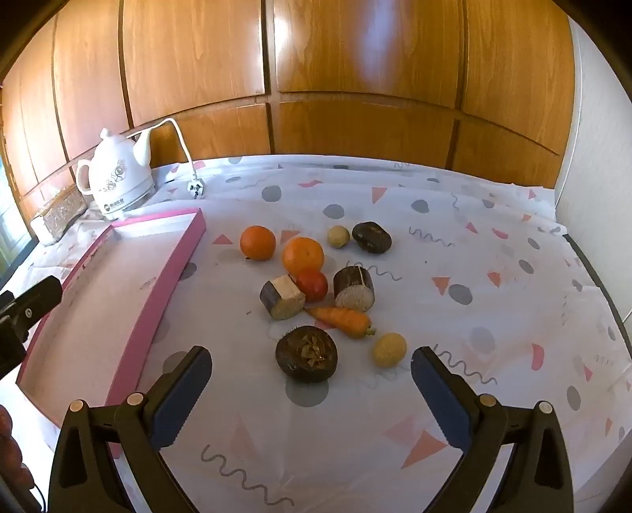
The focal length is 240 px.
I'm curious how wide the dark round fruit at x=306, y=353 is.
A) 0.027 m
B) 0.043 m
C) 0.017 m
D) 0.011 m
B)
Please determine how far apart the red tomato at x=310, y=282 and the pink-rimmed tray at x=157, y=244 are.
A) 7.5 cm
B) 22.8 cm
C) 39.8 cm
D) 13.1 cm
B)
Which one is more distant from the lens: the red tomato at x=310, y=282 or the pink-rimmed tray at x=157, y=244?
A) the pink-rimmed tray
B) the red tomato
A)
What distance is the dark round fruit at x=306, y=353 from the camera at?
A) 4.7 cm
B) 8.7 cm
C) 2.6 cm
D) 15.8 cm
D)
